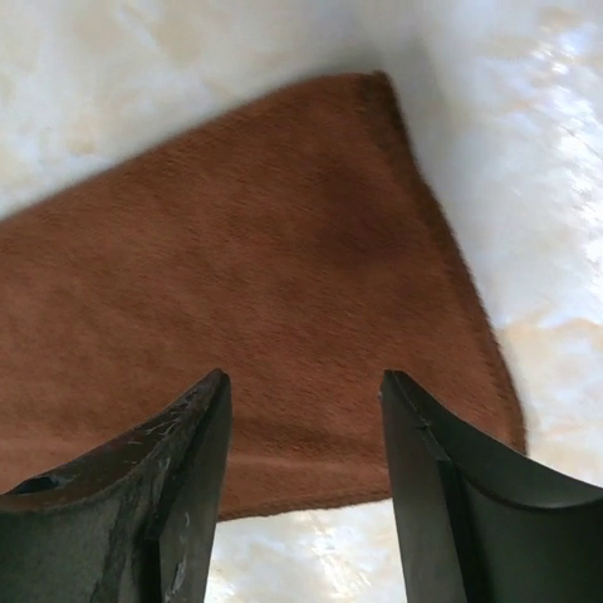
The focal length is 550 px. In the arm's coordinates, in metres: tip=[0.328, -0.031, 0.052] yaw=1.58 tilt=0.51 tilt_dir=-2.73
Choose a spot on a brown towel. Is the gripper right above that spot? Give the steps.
Brown towel: at (250, 254)
Spot straight below the gripper: (334, 324)
Error right in the image: about -0.029 m
Error up in the image: about 0.022 m
Image right, in the arm's axes = (cos(yaw), sin(yaw)) = (cos(1.58), sin(1.58)) = (-0.009, 1.000)
Image up, in the arm's axes = (-sin(yaw), cos(yaw)) = (-1.000, -0.009)
Move = error right * image right + error up * image up = -0.029 * (-0.009, 1.000) + 0.022 * (-1.000, -0.009) = (-0.022, -0.029) m
New position = tip + move = (0.328, -0.031) + (-0.022, -0.029) = (0.306, -0.060) m
Distance to move = sqrt((-0.022)^2 + (-0.029)^2) = 0.036 m
Lined up (within 0.02 m)? 0.036 >= 0.02, so no
